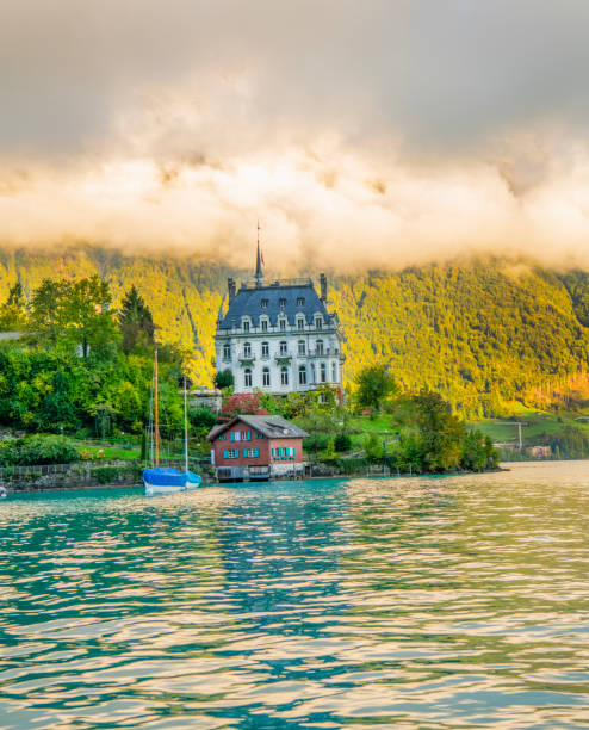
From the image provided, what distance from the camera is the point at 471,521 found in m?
41.8

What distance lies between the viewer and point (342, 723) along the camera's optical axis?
12.2 m

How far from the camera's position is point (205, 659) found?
16.0 metres

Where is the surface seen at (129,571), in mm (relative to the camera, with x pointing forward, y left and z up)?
(27906, 5247, -6574)

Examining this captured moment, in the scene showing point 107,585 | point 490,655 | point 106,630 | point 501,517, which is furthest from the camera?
point 501,517

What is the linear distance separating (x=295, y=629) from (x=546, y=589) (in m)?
7.39

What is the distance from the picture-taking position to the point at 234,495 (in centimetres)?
7838

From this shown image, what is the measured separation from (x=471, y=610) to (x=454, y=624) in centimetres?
161

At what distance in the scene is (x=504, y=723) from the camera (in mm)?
12016

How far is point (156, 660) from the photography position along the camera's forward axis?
52.6 feet

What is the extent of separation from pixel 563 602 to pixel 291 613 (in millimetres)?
6263

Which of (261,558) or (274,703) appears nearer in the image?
(274,703)

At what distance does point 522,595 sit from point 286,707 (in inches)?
399

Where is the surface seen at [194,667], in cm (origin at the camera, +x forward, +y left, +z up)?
(1543, 175, -531)

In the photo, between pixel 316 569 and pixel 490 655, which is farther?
pixel 316 569

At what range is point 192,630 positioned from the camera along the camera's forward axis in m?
18.5

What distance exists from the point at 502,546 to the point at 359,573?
7.86 metres

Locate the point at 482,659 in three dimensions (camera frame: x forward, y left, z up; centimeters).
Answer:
(1538, -329, -515)

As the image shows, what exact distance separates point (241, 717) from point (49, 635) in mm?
7550

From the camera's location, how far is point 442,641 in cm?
1686

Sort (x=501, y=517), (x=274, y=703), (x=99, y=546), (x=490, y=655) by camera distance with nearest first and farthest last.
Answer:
(x=274, y=703) < (x=490, y=655) < (x=99, y=546) < (x=501, y=517)

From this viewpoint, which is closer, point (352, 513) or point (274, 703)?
point (274, 703)

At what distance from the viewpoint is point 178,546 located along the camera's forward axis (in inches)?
1373
